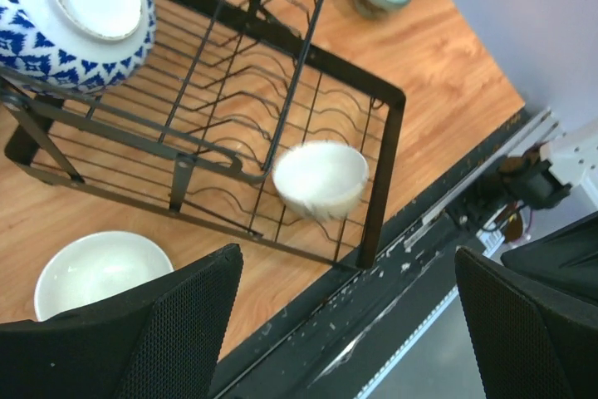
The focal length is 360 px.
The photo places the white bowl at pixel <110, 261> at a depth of 38 centimetres.
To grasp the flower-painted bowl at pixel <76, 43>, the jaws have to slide left.
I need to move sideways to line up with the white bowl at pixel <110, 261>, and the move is 26 centimetres to the left.
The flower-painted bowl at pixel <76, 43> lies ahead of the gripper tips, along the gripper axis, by 12 centimetres.
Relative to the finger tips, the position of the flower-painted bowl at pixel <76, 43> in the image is higher.
